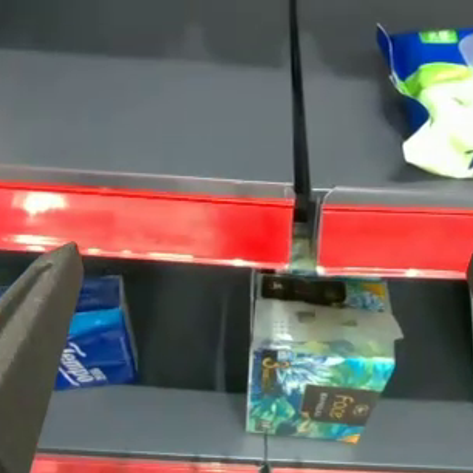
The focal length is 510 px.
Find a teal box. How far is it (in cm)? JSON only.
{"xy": [322, 364], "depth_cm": 47.4}
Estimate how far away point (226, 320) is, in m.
0.720
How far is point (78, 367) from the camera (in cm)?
62.0
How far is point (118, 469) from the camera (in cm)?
60.1
